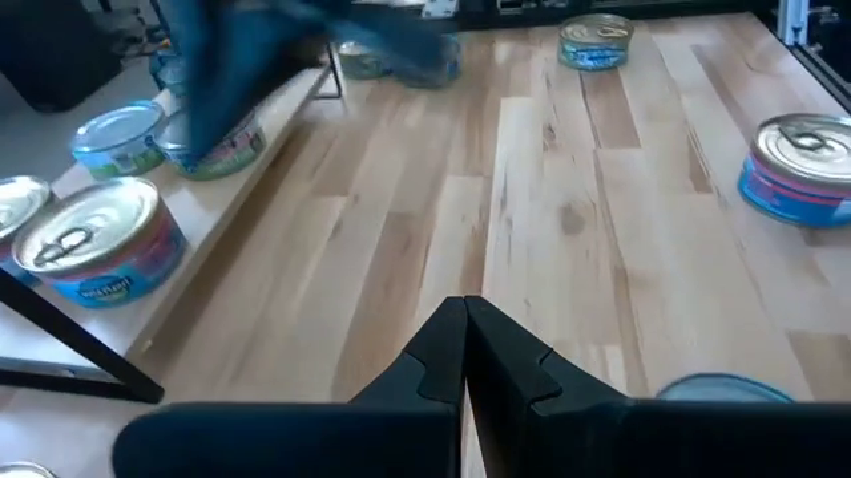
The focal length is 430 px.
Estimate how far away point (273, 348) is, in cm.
29.1
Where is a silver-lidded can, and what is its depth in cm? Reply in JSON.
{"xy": [28, 197], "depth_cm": 29.5}
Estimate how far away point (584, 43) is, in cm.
49.0
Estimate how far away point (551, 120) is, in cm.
44.1
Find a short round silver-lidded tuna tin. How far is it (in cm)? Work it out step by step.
Position in the image: (595, 35)
Endpoints: (560, 41), (629, 41)
Apparent span = 629 - 560 = 69 px
True span: about 7.7 cm
Depth = focal length * true span / apparent span = 430 * 7.7 / 69 = 48.0 cm
